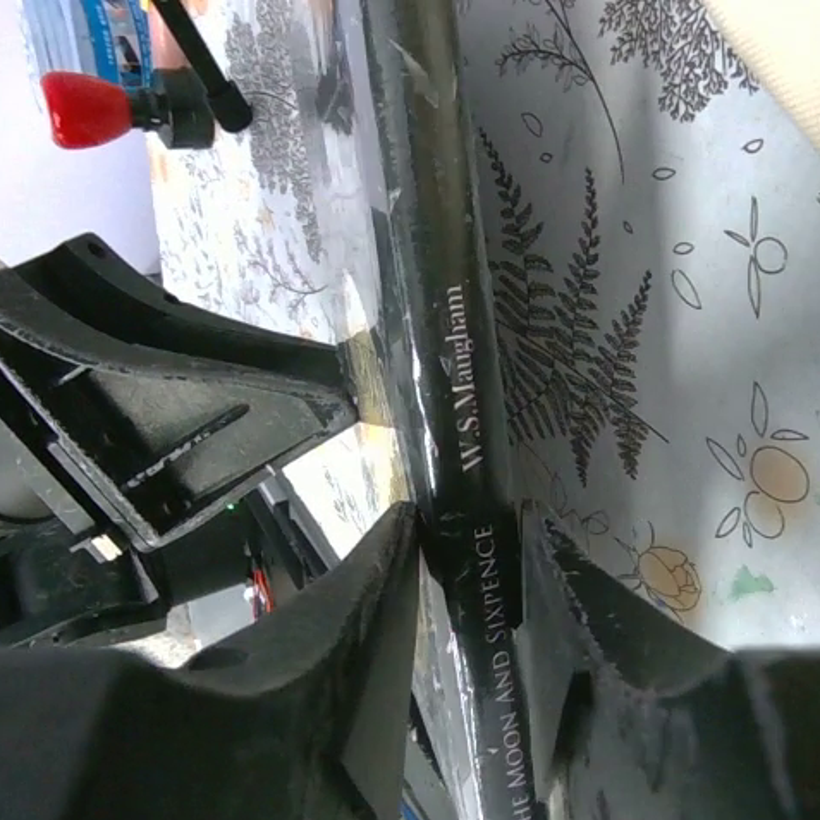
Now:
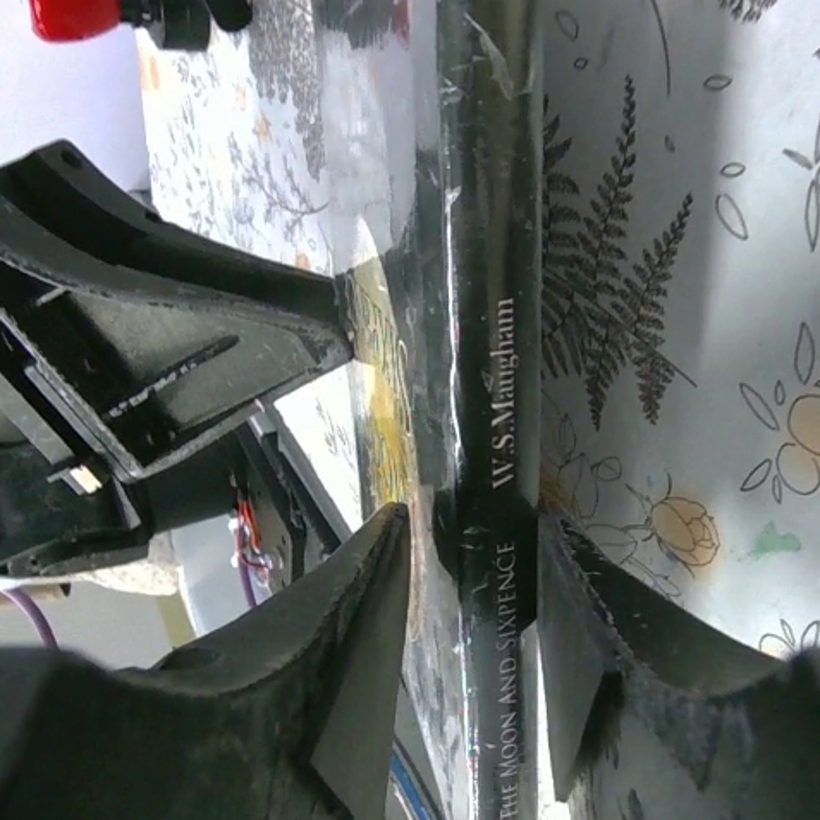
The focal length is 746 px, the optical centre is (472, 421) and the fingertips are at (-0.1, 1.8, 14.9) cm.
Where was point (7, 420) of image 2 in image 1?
[33, 494]
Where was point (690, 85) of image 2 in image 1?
[640, 175]
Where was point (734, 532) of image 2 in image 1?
[714, 576]
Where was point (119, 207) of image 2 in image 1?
[141, 291]
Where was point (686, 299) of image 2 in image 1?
[654, 364]
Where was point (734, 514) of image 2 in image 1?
[712, 560]
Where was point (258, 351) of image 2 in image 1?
[268, 418]
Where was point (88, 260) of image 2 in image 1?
[107, 340]
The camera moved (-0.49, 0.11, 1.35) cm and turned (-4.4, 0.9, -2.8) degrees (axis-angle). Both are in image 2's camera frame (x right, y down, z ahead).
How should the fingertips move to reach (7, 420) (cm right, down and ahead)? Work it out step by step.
In image 1: (33, 494)
Lens distortion: small
Corrected for the turn = (33, 494) rotated by (4.4, -0.9, 2.8) degrees = (17, 415)
Parallax in x = 17 − 7 = 10 px
Pixels from centre = 17 − 472 = -455 px
Depth = (focal length × move right − pixels from centre × move ahead) / parallax = (746 × (-0.49) − (-455) × 1.35) / 10 = (-365.54 − (-614.25)) / 10 = 248.71 / 10 = 24.9 cm
Right of the camera = (x − centre x) × depth / focal length = (7 − 472) × 24.9 / 746 = -15.5 cm
Down from the camera = (y − centre y) × depth / focal length = (420 − 421) × 24.9 / 746 = 0.0 cm
From the fingertips = (right, down, depth) − fingertips = (-15.5, 0.0, 24.9) − (-0.1, 1.8, 14.9) = (-15.4, -1.8, 10.0) cm
Is that point where the fingertips would close? no
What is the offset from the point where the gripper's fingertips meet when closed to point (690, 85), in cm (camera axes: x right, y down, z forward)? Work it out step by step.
In image 1: (640, 175)
Lens distortion: small
Corrected for the turn = (640, 175) rotated by (4.4, -0.9, 2.8) degrees = (646, 119)
Parallax in x = 646 − 690 = -44 px
Pixels from centre = 646 − 472 = 174 px
Depth = (focal length × move right − pixels from centre × move ahead) / parallax = (746 × (-0.49) − 174 × 1.35) / (-44) = (-365.54 − 234.9) / (-44) = -600.44 / (-44) = 13.6 cm
Right of the camera = (x − centre x) × depth / focal length = (690 − 472) × 13.6 / 746 = 4.0 cm
Down from the camera = (y − centre y) × depth / focal length = (85 − 421) × 13.6 / 746 = -6.1 cm
From the fingertips = (right, down, depth) − fingertips = (4.0, -6.1, 13.6) − (-0.1, 1.8, 14.9) = (4.1, -7.9, -1.3) cm
Is that point where the fingertips would close? no
